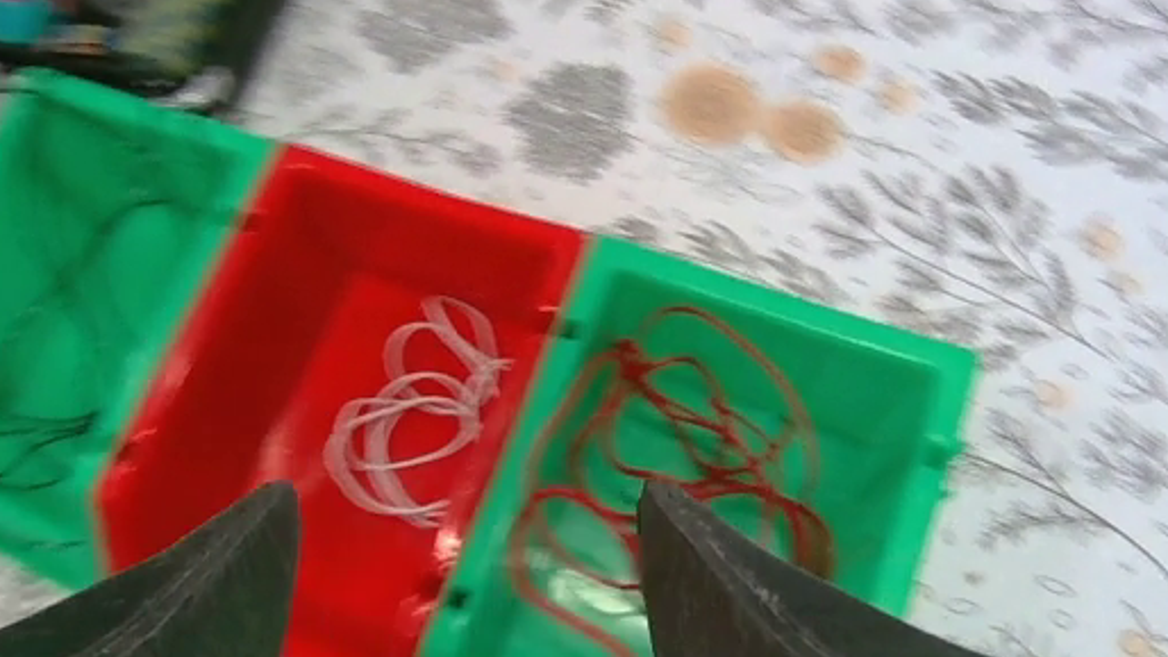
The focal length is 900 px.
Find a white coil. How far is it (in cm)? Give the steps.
Position in the image: (362, 464)
Edges: (369, 509), (463, 303)
Span in the image = √((463 − 369)² + (509 − 303)²) = 226 px
Physical span ≈ 9.1 cm
Distance = focal length × physical span / span in the image = 900 × 9.1 / 226 = 36.2 cm
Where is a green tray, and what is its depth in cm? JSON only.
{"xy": [3, 367], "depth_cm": 37.9}
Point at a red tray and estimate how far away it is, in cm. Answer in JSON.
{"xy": [341, 248], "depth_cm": 36.5}
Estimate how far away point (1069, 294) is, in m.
0.34
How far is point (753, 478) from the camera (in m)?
0.33
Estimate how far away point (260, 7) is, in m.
0.42
